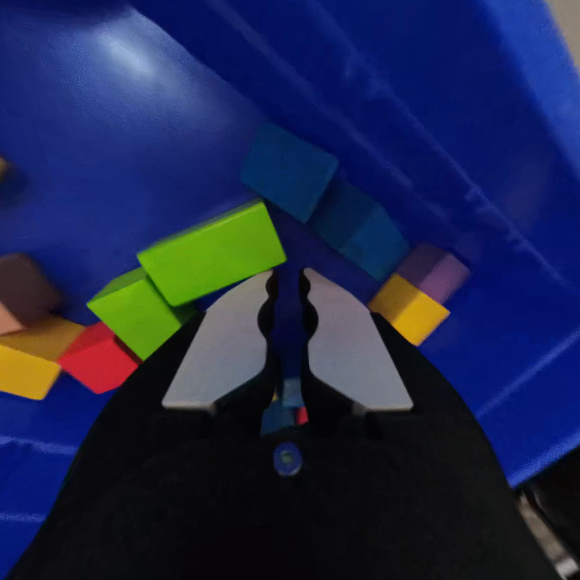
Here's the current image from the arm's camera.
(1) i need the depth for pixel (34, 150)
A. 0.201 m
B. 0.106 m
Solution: B.
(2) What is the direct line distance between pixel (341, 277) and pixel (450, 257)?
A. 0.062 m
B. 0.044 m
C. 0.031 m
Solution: A.
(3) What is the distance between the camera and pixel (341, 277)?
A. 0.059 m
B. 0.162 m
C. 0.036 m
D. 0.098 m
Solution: B.
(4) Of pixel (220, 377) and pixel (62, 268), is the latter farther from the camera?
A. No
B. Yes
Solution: B.
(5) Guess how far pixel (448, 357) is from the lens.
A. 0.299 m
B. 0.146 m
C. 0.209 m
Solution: B.
